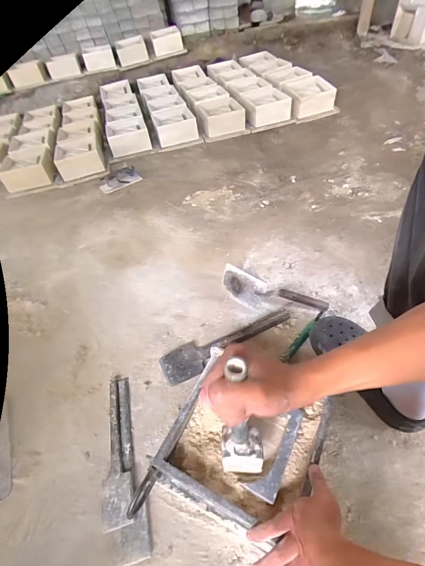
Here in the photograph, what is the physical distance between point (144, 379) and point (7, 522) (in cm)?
34.2

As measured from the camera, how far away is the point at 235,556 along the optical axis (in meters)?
0.50

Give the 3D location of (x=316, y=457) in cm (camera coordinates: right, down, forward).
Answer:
(15.9, 26.7, 46.9)

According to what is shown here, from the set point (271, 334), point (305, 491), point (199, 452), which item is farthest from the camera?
point (271, 334)

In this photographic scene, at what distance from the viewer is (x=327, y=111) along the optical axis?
5.368 ft

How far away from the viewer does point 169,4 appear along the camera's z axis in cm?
180.3

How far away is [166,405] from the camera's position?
66.8cm

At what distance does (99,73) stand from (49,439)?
204.7 cm

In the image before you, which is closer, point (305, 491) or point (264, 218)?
point (305, 491)

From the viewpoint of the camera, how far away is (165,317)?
822mm

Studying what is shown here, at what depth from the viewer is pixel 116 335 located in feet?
2.64

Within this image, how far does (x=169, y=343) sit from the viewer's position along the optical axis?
76.7 cm

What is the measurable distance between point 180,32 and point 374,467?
7.239ft

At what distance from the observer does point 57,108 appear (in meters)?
1.76

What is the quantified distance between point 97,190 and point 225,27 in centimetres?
164.8

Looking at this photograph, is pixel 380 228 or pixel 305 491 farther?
pixel 380 228

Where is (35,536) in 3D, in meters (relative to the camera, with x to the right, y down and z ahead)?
(-0.313, 0.448, 0.540)

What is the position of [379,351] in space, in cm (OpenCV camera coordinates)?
(17.2, 7.1, 31.6)

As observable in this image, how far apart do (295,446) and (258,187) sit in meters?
0.98

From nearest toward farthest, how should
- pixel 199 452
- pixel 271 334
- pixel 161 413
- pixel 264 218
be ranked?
pixel 199 452 → pixel 161 413 → pixel 271 334 → pixel 264 218

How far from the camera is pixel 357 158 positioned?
1372 mm

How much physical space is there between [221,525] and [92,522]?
0.23m
